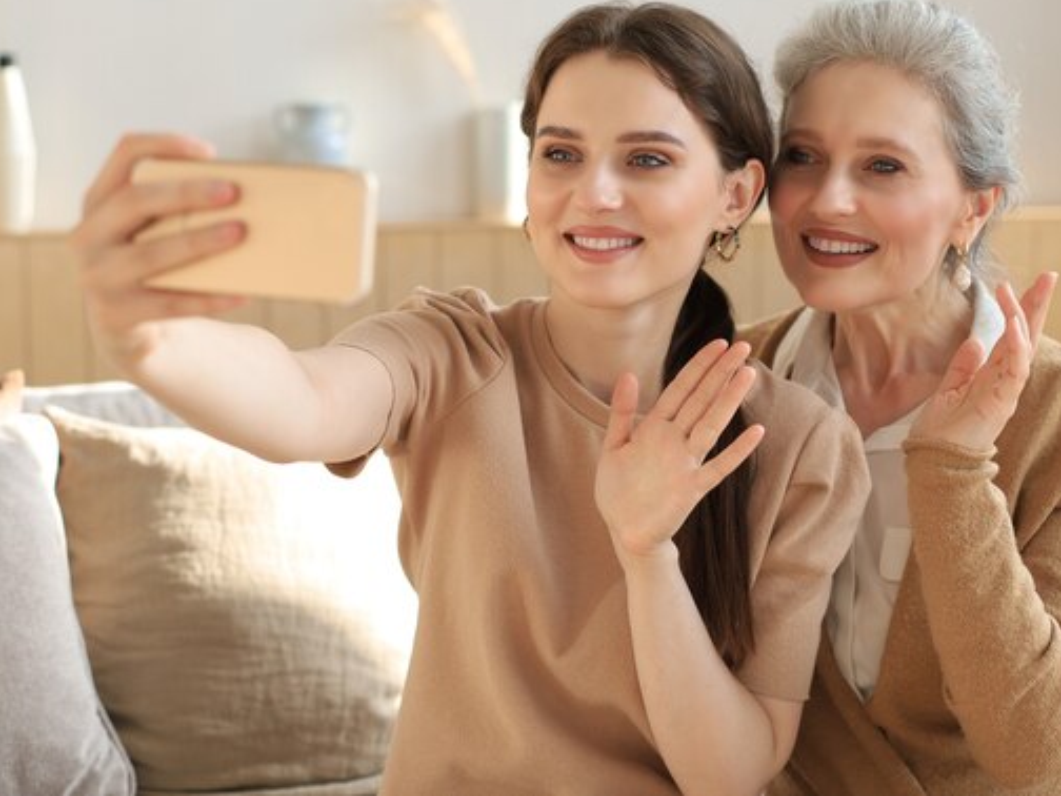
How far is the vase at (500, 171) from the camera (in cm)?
337.1
